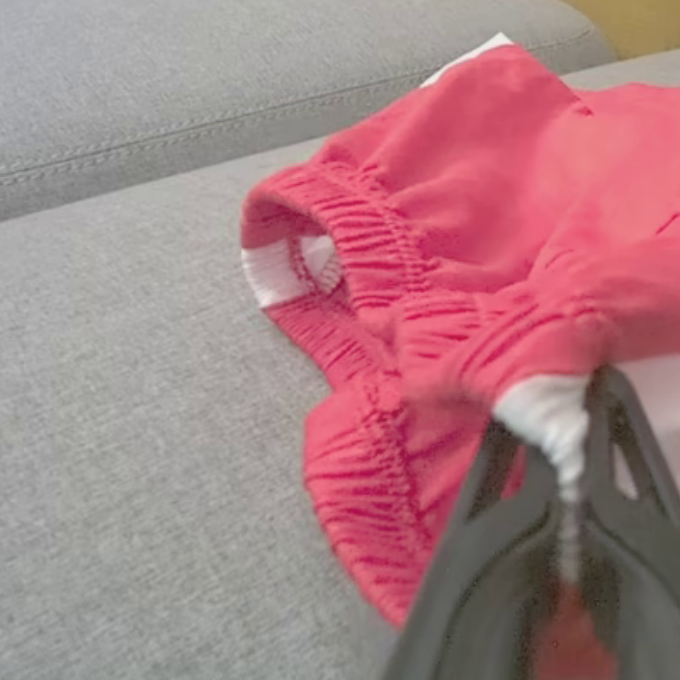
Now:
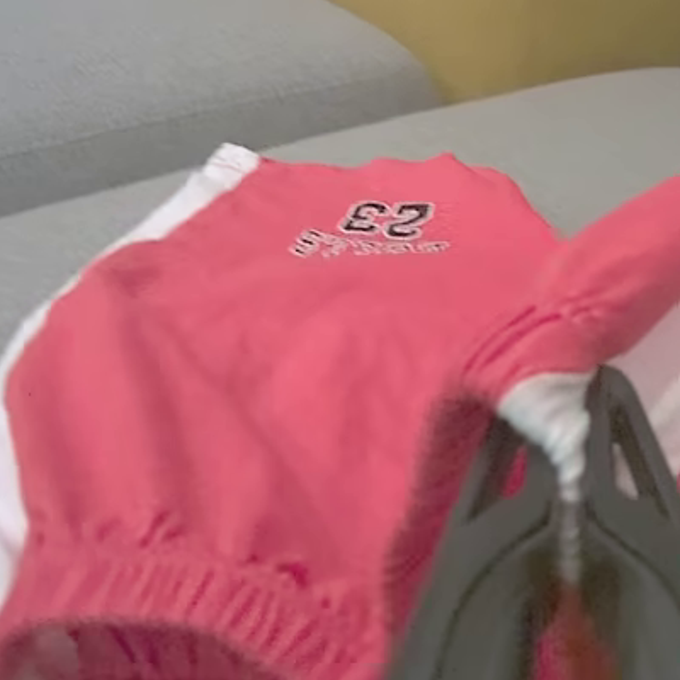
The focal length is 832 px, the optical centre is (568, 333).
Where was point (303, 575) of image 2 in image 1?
hidden
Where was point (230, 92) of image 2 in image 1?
[418, 59]
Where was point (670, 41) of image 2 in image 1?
out of view
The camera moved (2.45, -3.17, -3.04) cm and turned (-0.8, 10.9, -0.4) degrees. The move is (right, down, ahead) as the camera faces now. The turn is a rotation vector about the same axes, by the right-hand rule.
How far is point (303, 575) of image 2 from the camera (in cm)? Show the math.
In image 1: hidden, so can't triangulate
Depth ≈ 17.6 cm
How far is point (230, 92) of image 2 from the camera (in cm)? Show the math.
In image 1: (418, 59)
Lens distortion: small
Without the rotation = (418, 59) rotated by (0.8, -10.9, 0.4) degrees = (248, 29)
Parallax in y = 29 - 92 = -63 px
Pixels from centre = 29 - 333 = -304 px
Depth = (focal length × move down - pixels from centre × move ahead) / parallax = (832 × (-3.17) - (-304) × (-3.04)) / (-63) = (-2637.44 - 924.16) / (-63) = -3561.6 / (-63) = 56.5 cm
